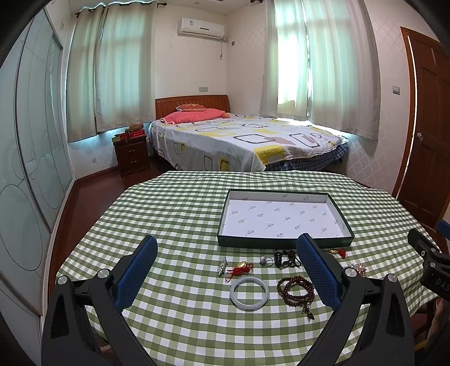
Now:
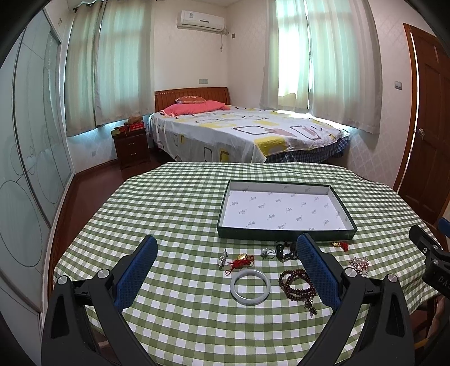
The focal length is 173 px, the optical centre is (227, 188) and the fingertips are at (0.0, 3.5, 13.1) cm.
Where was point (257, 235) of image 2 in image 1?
[256, 243]
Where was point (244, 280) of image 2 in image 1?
[243, 286]
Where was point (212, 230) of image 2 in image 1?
[212, 239]
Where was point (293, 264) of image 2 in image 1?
[291, 271]
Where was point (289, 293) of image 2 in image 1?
[287, 299]
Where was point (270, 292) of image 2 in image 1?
[268, 298]
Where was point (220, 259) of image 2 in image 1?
[220, 267]
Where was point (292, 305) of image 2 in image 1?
[290, 311]
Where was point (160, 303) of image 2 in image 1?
[162, 309]
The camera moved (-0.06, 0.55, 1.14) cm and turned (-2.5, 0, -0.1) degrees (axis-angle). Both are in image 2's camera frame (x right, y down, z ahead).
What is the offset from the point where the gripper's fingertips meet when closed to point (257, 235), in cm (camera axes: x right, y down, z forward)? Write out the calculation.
In image 1: (256, 243)
Lens distortion: small
Without the rotation = (256, 243) rotated by (2.5, 0, 0.1) degrees = (256, 235)
Parallax in x = 256 − 257 = -1 px, too small to triangulate
Estimated depth ≈ 34.8 cm
Right of the camera ≈ 6.2 cm
Down from the camera ≈ 9.7 cm
Offset = (right, down, depth) − fingertips = (6.2, 9.7, 34.8) − (0.0, 3.5, 13.1) = (6.2, 6.2, 21.7) cm
If I closed now, would that point be between the fingertips? no
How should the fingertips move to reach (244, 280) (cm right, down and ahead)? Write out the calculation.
In image 1: (243, 286)
Lens distortion: too large to triangulate
Estimated depth ≈ 27.6 cm
Right of the camera ≈ 2.9 cm
Down from the camera ≈ 16.3 cm
Offset = (right, down, depth) − fingertips = (2.9, 16.3, 27.6) − (0.0, 3.5, 13.1) = (2.9, 12.8, 14.5) cm
If I closed now, would that point be between the fingertips? no
